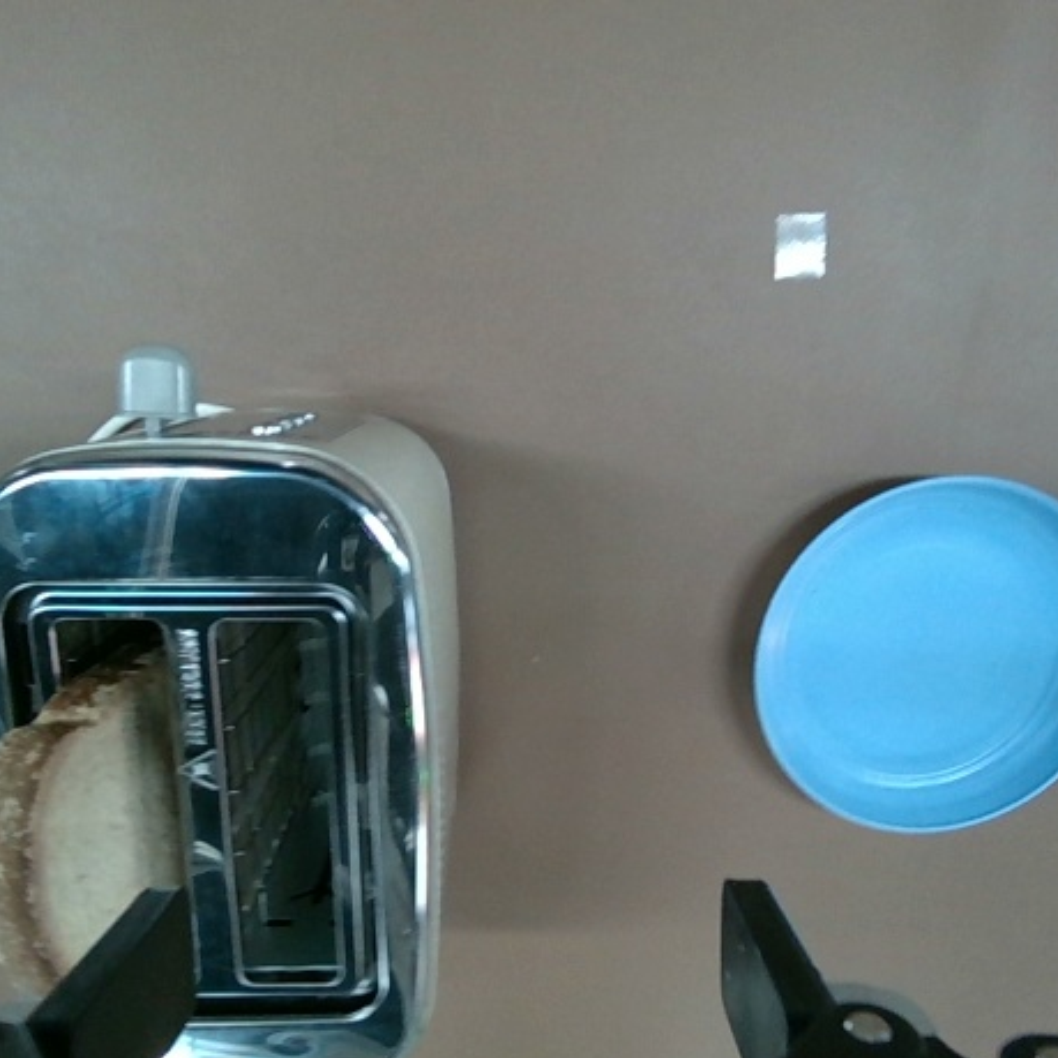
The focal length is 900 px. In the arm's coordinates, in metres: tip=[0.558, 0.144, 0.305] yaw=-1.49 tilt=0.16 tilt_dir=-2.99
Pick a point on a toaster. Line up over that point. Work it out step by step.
Toaster: pixel (386, 556)
Where the gripper would land: (492, 530)
Error right in the picture ≈ -0.030 m
Error up in the picture ≈ 0.031 m (measured parallel to the ground, though from here the point appears below the landing spot)
Picture right, in the arm's axes = (cos(yaw), sin(yaw)) = (cos(-1.49), sin(-1.49)) = (0.081, -0.997)
Picture up, in the arm's axes = (-sin(yaw), cos(yaw)) = (0.997, 0.081)
Move = error right × picture right + error up × picture up = -0.030 × (0.081, -0.997) + 0.031 × (0.997, 0.081) = (0.028, 0.032) m
Goal = tip + move = (0.558, 0.144) + (0.028, 0.032) = (0.586, 0.176) m
Length of the move = √(0.028² + 0.032²) = 0.043 m
Already lined up (within 0.02 m)? 0.043 ≥ 0.02, so no
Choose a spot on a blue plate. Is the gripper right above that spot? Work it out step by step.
Blue plate: pixel (941, 653)
Where the gripper would land: (492, 530)
Error right in the picture ≈ 0.245 m
Error up in the picture ≈ -0.072 m
Picture right, in the arm's axes = (cos(yaw), sin(yaw)) = (cos(-1.49), sin(-1.49)) = (0.081, -0.997)
Picture up, in the arm's axes = (-sin(yaw), cos(yaw)) = (0.997, 0.081)
Move = error right × picture right + error up × picture up = 0.245 × (0.081, -0.997) + (-0.072) × (0.997, 0.081) = (-0.052, -0.250) m
Goal = tip + move = (0.558, 0.144) + (-0.052, -0.250) = (0.506, -0.106) m
Length of the move = √((-0.052)² + (-0.250)²) = 0.255 m
Lined up (within 0.02 m)? 0.255 ≥ 0.02, so no
